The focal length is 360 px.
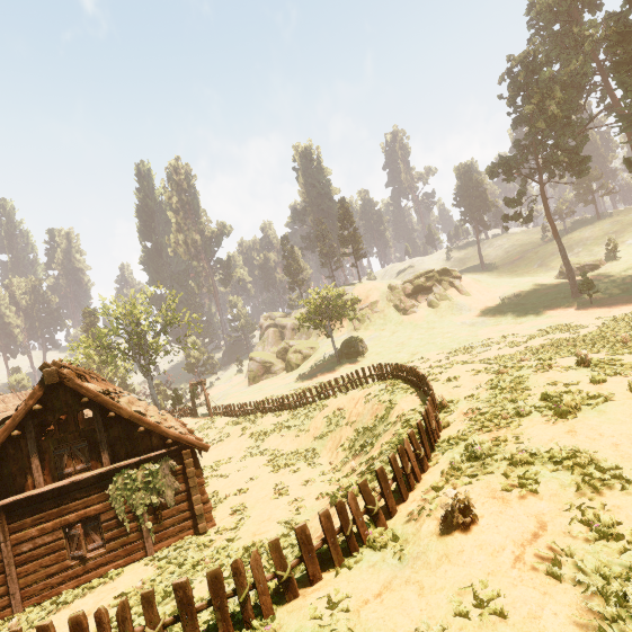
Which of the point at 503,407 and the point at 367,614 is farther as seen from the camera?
the point at 503,407

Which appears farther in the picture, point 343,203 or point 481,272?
point 481,272

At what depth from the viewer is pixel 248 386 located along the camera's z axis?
59.3m

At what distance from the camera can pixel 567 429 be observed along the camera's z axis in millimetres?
9019

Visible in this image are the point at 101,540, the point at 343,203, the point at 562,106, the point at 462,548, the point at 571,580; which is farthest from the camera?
the point at 343,203

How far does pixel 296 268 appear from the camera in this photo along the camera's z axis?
78963mm

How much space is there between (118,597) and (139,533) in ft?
8.21

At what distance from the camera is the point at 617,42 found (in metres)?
34.3

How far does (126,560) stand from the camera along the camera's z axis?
537 inches

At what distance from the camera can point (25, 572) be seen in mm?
12479

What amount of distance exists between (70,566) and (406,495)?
12338 millimetres

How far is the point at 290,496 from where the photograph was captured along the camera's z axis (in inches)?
635

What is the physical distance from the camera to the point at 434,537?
7.17 meters

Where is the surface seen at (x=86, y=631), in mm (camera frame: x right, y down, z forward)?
(-4172, 5768, 6665)

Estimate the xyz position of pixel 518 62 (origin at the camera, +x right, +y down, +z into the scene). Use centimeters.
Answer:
(2460, -3054, 4305)

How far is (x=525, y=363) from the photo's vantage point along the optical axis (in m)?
16.3

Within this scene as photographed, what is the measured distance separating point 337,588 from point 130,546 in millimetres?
10541

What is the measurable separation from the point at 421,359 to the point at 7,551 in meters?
33.0

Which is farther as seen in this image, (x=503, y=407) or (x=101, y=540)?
(x=101, y=540)

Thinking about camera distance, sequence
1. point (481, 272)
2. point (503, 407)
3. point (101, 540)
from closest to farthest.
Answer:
1. point (503, 407)
2. point (101, 540)
3. point (481, 272)

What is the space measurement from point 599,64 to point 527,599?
5943 centimetres

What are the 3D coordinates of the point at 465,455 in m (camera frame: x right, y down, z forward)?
(4.17, 3.88, 9.73)

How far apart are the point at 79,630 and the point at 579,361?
16.4m
